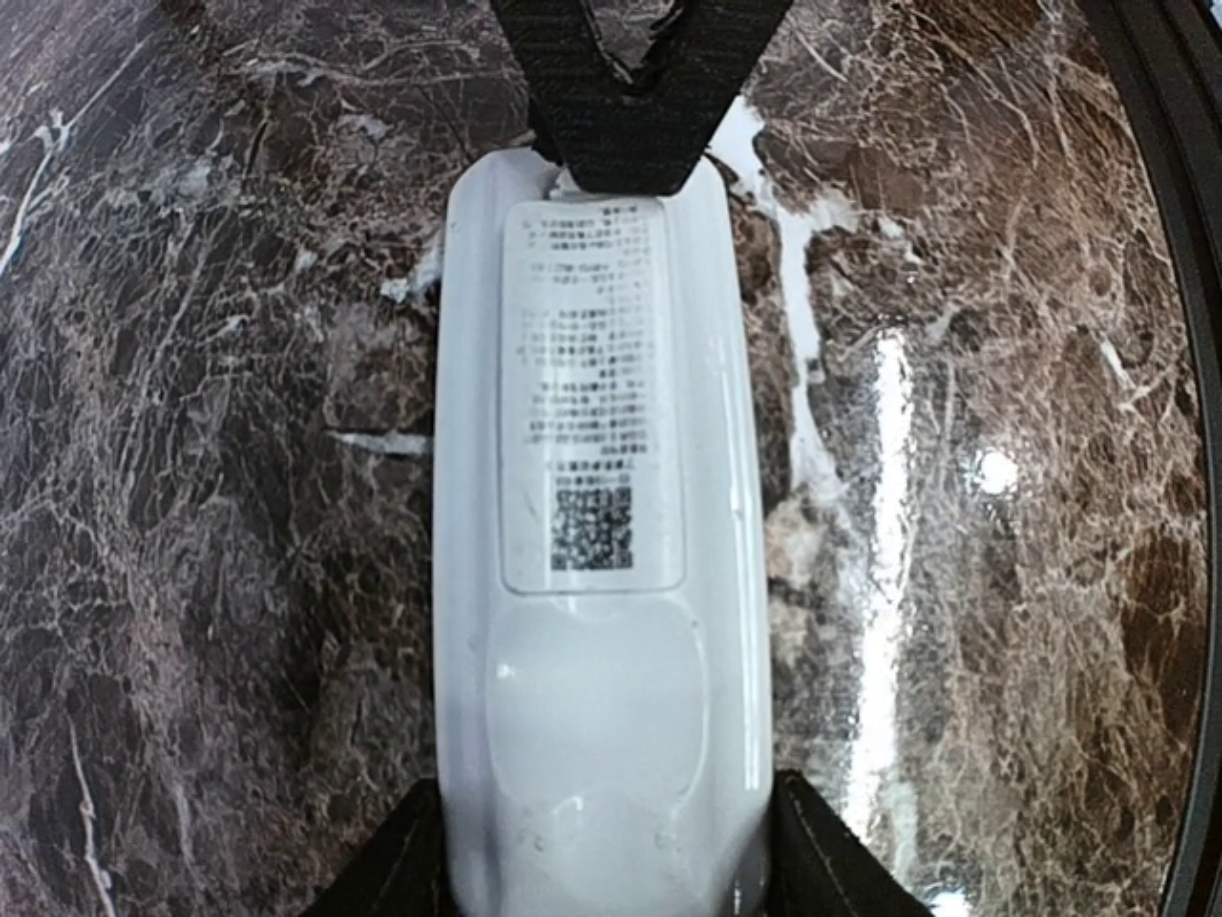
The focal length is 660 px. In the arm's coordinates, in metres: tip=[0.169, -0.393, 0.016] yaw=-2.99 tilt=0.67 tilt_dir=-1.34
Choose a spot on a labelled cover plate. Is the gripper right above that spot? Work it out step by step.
Labelled cover plate: pixel (589, 392)
Spot straight below the gripper: (610, 808)
Error right in the image ≈ 0.000 m
Error up in the image ≈ 0.060 m
Image right, in the arm's axes = (cos(yaw), sin(yaw)) = (cos(-2.99), sin(-2.99)) = (-0.989, -0.151)
Image up, in the arm's axes = (-sin(yaw), cos(yaw)) = (0.151, -0.989)
Move = error right × image right + error up × image up = 0.000 × (-0.989, -0.151) + 0.060 × (0.151, -0.989) = (0.009, -0.059) m
New position = tip + move = (0.169, -0.393) + (0.009, -0.059) = (0.178, -0.452) m
Length of the move = √(0.009² + (-0.059)²) = 0.060 m
Lined up (within 0.02 m)? 0.060 ≥ 0.02, so no
